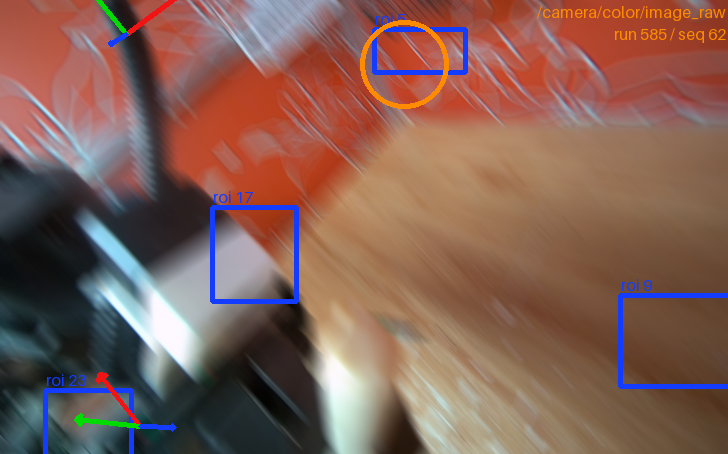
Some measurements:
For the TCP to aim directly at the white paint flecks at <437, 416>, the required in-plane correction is 0.103 m right and 0.256 m down.
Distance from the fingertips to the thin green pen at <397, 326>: 0.334 m.
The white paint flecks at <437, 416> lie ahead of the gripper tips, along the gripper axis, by 0.115 m.
